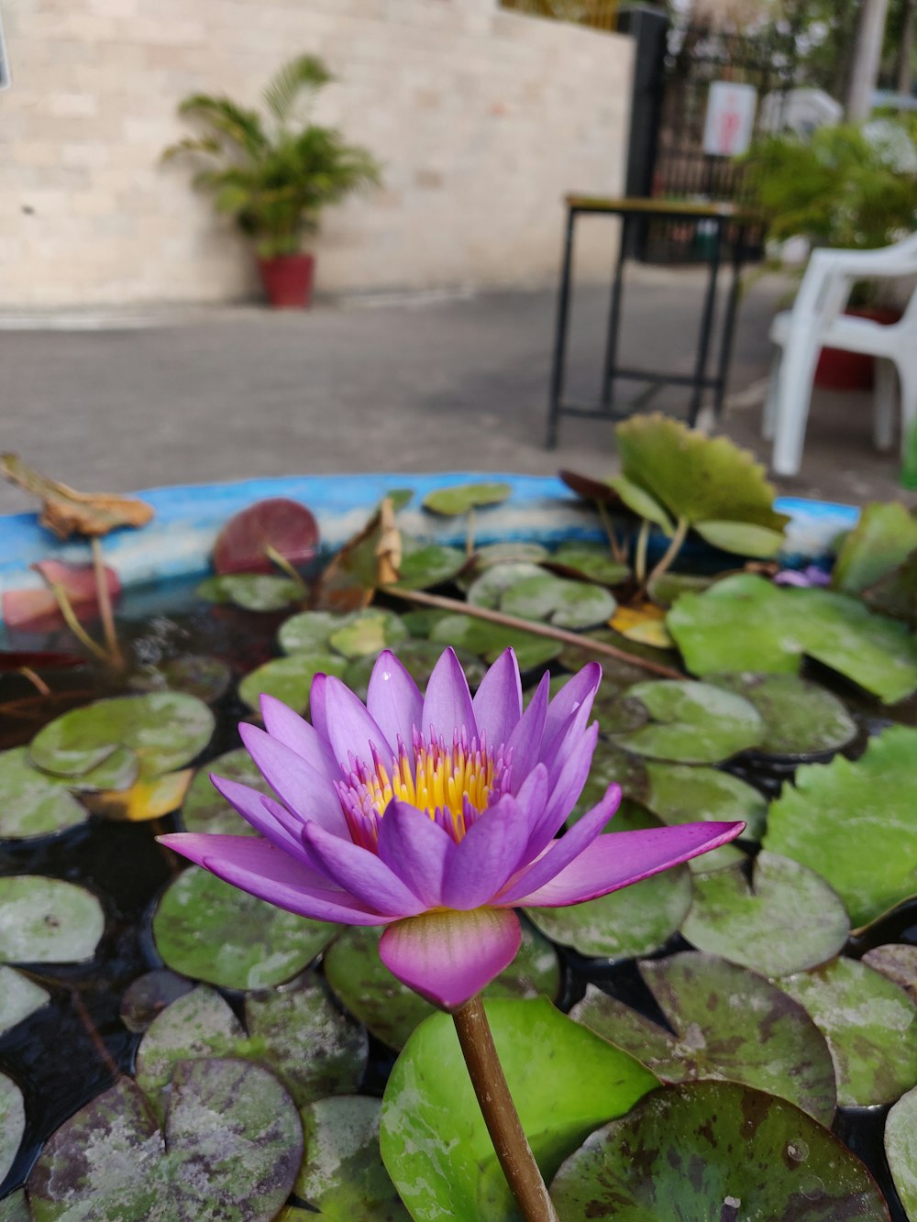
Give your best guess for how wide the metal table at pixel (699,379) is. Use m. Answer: about 0.58 m
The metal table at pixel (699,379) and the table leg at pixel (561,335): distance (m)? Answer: about 0.46 m
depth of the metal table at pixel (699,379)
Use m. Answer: about 3.90 m
